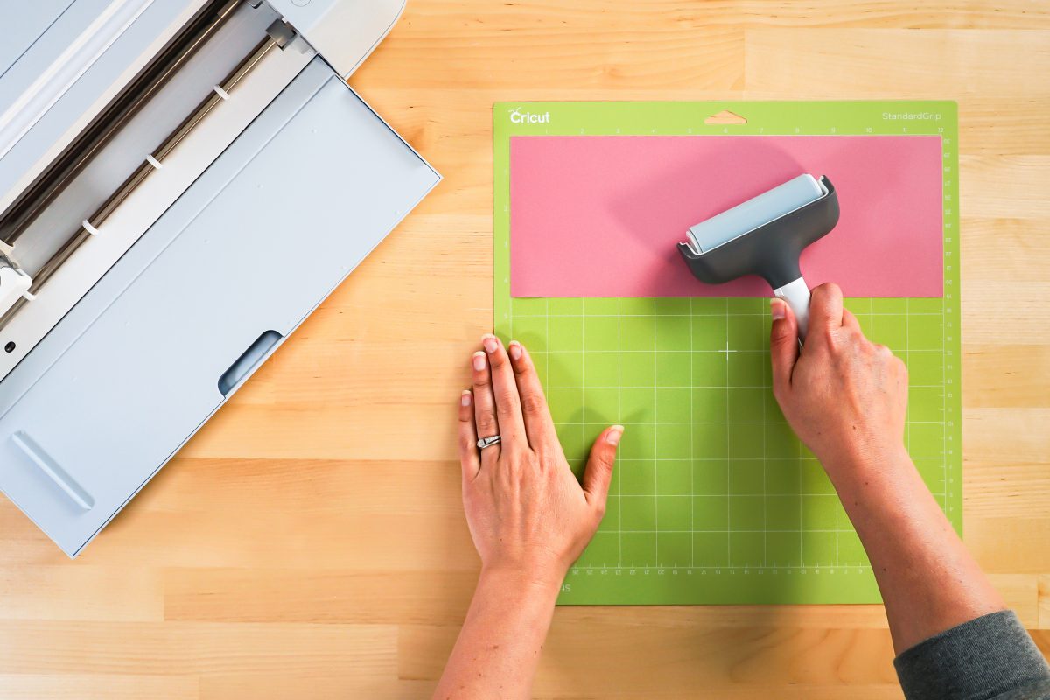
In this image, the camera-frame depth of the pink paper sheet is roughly 571 millimeters.
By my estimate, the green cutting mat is 576 millimeters from the camera.
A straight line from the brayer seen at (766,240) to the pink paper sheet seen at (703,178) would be 70 millimeters long.
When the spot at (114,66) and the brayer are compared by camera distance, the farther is the brayer.
